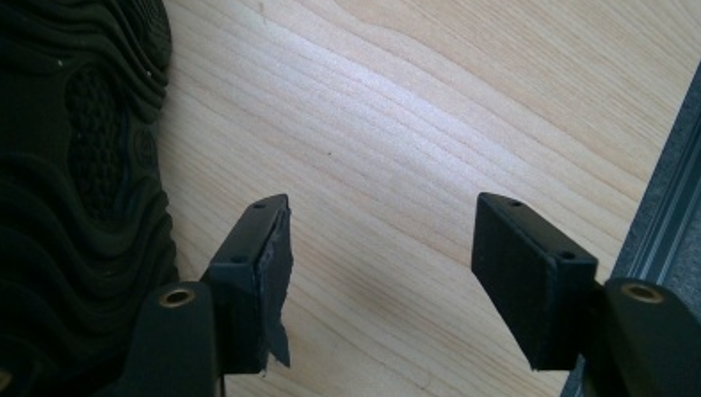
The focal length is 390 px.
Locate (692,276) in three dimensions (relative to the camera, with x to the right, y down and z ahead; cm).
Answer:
(78.0, 17.8, 87.8)

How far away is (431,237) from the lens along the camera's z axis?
0.500ft

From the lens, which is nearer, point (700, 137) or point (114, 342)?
point (114, 342)

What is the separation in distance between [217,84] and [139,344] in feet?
0.383

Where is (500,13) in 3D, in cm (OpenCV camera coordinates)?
(6.8, -8.4, 17.3)

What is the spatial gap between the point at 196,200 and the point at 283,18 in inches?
3.22

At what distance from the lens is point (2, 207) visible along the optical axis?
0.070 metres

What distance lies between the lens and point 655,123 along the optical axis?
175 millimetres

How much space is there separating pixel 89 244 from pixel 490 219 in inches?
3.76

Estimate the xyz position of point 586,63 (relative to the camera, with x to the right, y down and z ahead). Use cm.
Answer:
(10.8, -6.2, 17.5)

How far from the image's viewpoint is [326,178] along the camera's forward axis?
15.0 centimetres

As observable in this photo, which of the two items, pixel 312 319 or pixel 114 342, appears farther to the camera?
pixel 312 319

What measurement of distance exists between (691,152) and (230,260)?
3.975 feet

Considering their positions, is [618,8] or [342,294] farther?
[618,8]

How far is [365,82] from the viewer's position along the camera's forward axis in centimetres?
15.9

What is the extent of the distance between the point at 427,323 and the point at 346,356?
33 mm

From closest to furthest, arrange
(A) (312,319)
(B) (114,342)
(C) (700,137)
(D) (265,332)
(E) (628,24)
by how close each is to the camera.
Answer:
1. (D) (265,332)
2. (B) (114,342)
3. (A) (312,319)
4. (E) (628,24)
5. (C) (700,137)

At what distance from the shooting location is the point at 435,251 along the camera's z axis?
152 mm

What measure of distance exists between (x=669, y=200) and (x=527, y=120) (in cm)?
99.5

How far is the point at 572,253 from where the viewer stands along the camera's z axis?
7.1 cm

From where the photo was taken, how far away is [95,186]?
9.7cm

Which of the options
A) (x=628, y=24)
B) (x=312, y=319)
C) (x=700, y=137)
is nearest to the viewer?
(x=312, y=319)

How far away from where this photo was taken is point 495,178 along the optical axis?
0.160m
